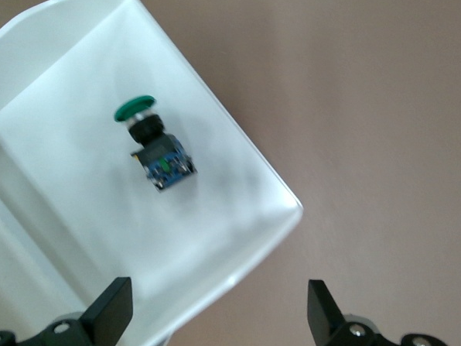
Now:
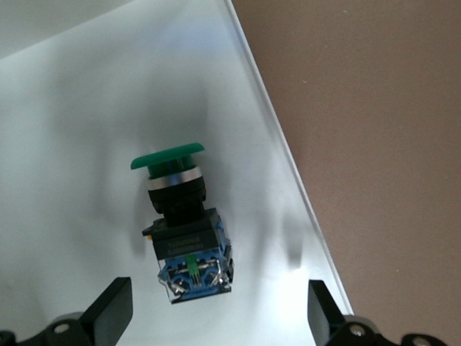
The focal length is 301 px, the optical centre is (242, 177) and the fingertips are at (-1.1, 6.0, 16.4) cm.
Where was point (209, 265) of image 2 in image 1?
[174, 162]
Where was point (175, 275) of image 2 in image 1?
[156, 175]
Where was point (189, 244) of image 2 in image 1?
[158, 152]
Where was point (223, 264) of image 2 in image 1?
[182, 159]
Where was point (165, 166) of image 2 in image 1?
[133, 112]
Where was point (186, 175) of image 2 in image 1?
[147, 113]
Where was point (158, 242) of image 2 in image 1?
[140, 156]
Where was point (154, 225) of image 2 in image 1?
[137, 150]
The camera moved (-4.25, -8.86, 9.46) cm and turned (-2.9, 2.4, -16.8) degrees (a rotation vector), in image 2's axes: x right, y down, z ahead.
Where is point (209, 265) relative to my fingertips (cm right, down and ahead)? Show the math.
In image 1: (174, 162)
Lens distortion: small
Without the rotation = (174, 162) rotated by (2.9, -2.4, 16.8) degrees = (170, 125)
Parallax in y = 125 − 265 = -140 px
Pixels from centre = 125 − 177 = -52 px
Depth = (focal length × move down − pixels from centre × move ahead) / parallax = (301 × (-8.86) − (-52) × 9.46) / (-140) = (-2666.86 − (-491.92)) / (-140) = -2174.94 / (-140) = 15.5 cm
Right of the camera = (x − centre x) × depth / focal length = (209 − 242) × 15.5 / 301 = -1.7 cm
Down from the camera = (y − centre y) × depth / focal length = (265 − 177) × 15.5 / 301 = 4.5 cm
From the fingertips = (right, down, depth) − fingertips = (-1.7, 4.5, 15.5) − (-1.1, 6.0, 16.4) = (-0.6, -1.5, -0.9) cm
If I closed now, would that point be between the fingertips? maybe
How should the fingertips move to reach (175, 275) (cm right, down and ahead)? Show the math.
In image 1: (156, 175)
Lens distortion: small
Without the rotation = (156, 175) rotated by (2.9, -2.4, 16.8) degrees = (149, 133)
Parallax in y = 133 − 275 = -142 px
Pixels from centre = 133 − 177 = -44 px
Depth = (focal length × move down − pixels from centre × move ahead) / parallax = (301 × (-8.86) − (-44) × 9.46) / (-142) = (-2666.86 − (-416.24)) / (-142) = -2250.62 / (-142) = 15.8 cm
Right of the camera = (x − centre x) × depth / focal length = (175 − 242) × 15.8 / 301 = -3.5 cm
Down from the camera = (y − centre y) × depth / focal length = (275 − 177) × 15.8 / 301 = 5.1 cm
From the fingertips = (right, down, depth) − fingertips = (-3.5, 5.1, 15.8) − (-1.1, 6.0, 16.4) = (-2.4, -0.9, -0.6) cm
If I closed now, would that point be between the fingertips? maybe
